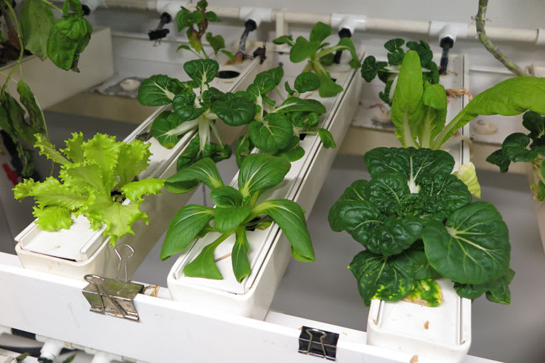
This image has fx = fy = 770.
(1) In this picture, how far from the camera is the white planter box at (415, 316) (mm)? Roughly is fine.
Solution: Roughly 809 mm from the viewpoint.
(2) If you measured from the camera, would pixel (134, 43) or the seedling at (233, 215) be closer?
Solution: The seedling at (233, 215) is the nearer one.
(3) distance from camera to the pvc pipe fitting at (448, 30) (mm)? Roughly is fine.
Solution: Maybe 1328 mm.
(4) Which of these two is further from the camera: the white plastic trough at (272, 237), pixel (6, 153)?
Solution: Pixel (6, 153) is the more distant one.
(5) Check if pixel (373, 239) is closer to camera than pixel (272, 1).
Solution: Yes.
